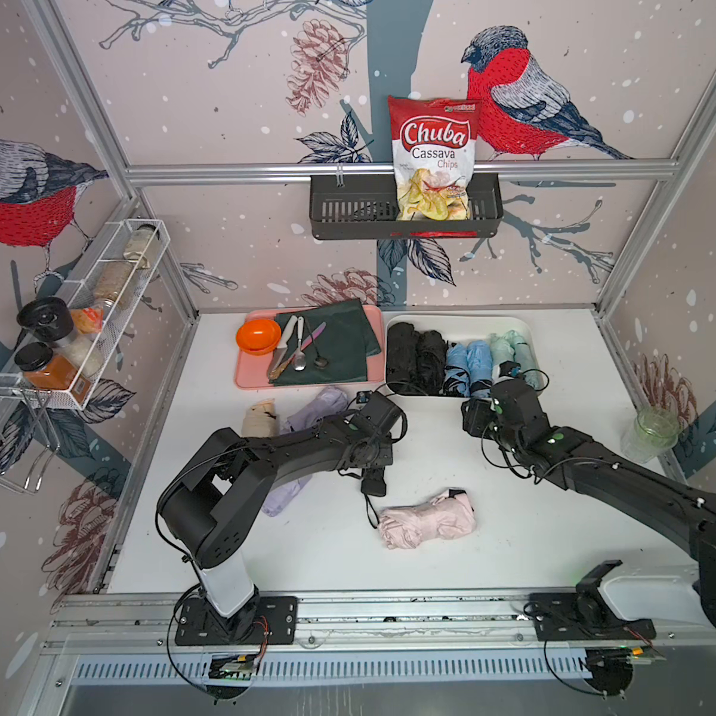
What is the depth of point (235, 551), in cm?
49.8
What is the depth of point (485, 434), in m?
0.789
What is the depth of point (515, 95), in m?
0.867
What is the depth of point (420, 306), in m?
1.271
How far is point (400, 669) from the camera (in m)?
0.707
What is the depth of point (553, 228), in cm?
112.1
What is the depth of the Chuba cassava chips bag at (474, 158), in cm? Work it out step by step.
Edge pixels: (468, 218), (480, 98)
Actual size: about 22.5 cm
Apparent size = sqrt((480 - 468)^2 + (218 - 98)^2) = 121 px
Focal length: about 430 px
Distance from the camera = focal length * actual size / apparent size = 430 * 22.5 / 121 = 80.0 cm
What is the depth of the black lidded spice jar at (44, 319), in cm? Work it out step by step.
Edge pixels: (44, 296), (44, 342)
Actual size: about 7.1 cm
Apparent size = 342 - 296 = 46 px
Distance from the camera = focal length * actual size / apparent size = 430 * 7.1 / 46 = 66.4 cm
